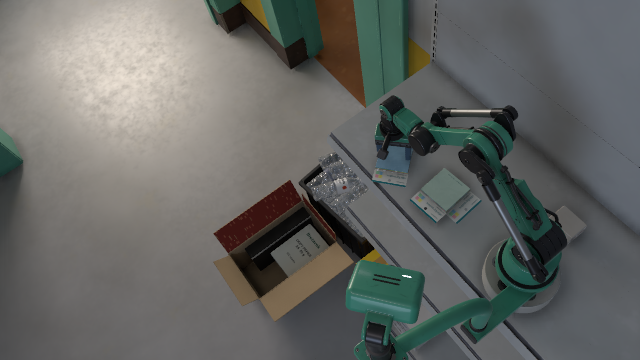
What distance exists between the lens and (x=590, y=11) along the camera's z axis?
871 millimetres

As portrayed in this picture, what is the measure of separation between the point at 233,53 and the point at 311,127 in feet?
2.330

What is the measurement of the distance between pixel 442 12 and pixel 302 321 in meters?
1.495

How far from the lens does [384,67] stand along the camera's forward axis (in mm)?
1887

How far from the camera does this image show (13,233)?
2726mm

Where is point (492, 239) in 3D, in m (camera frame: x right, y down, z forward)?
(0.366, 0.126, 1.154)

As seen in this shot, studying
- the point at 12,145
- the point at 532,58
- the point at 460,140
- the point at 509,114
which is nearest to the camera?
the point at 509,114

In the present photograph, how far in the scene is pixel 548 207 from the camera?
117.0 centimetres

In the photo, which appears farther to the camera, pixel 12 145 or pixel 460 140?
pixel 12 145

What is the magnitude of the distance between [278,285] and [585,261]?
4.289ft

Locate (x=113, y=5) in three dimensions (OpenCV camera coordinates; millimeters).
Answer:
(-1301, -1099, 3428)

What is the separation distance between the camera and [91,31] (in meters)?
3.344

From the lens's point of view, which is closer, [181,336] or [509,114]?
[509,114]

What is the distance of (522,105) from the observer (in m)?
1.185

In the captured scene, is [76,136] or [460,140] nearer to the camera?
[460,140]

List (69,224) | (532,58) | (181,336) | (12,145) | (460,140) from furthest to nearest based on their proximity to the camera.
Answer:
(12,145) > (69,224) > (181,336) > (532,58) > (460,140)

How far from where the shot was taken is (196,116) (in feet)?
9.548

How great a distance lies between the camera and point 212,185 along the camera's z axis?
2690 millimetres

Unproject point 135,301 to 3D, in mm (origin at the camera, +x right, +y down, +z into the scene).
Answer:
(-833, 549, 2458)

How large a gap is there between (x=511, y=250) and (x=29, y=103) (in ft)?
9.921

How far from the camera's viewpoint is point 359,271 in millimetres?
698

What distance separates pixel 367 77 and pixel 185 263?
3.905 ft

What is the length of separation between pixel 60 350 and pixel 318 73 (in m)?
1.823
